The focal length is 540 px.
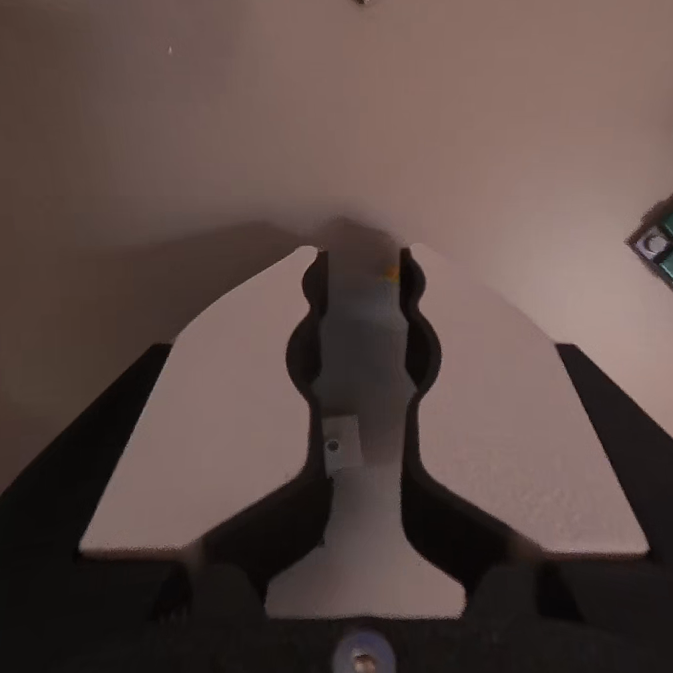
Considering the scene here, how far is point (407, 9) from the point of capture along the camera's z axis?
5.40 inches

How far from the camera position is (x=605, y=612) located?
59 mm

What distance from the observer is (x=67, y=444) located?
0.262ft

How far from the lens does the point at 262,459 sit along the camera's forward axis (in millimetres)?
77

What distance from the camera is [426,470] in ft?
0.24

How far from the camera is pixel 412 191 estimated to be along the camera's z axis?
0.489 feet

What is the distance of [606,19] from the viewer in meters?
0.14

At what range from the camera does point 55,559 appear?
2.62 inches
